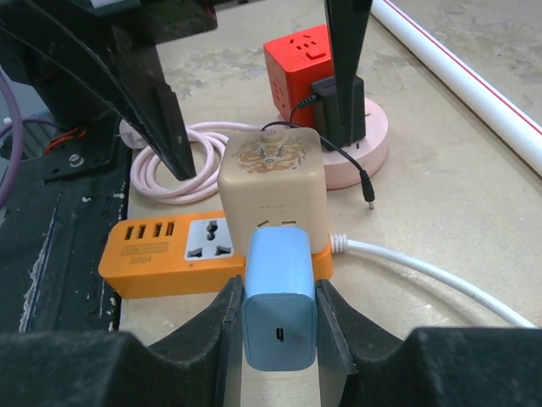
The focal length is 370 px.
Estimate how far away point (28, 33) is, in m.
0.14
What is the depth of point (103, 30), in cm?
16.4
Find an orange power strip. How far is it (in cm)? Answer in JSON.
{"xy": [146, 270], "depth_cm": 24.2}
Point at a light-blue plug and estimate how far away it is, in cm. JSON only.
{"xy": [279, 309], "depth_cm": 12.8}
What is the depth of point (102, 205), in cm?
33.0
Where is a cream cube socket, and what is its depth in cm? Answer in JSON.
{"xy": [271, 177], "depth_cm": 19.2}
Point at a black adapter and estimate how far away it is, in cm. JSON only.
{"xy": [323, 86], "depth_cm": 26.9}
